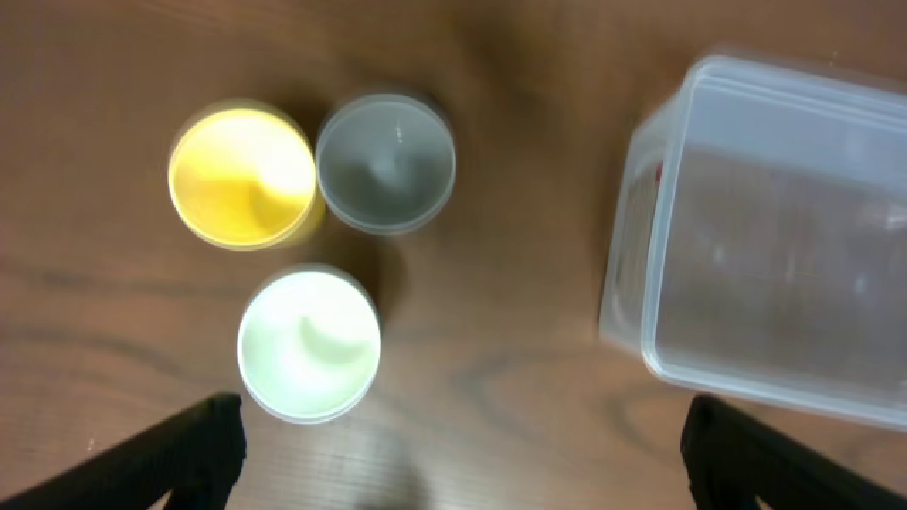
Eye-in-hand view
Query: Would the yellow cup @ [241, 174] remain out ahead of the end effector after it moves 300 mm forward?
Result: No
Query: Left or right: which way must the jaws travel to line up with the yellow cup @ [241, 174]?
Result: Left
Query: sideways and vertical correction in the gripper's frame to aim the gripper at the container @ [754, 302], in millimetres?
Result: 227 mm to the right, then 115 mm down
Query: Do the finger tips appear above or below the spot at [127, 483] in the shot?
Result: Above
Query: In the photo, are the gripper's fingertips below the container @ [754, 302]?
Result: Yes
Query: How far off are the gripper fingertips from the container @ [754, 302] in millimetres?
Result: 346 mm
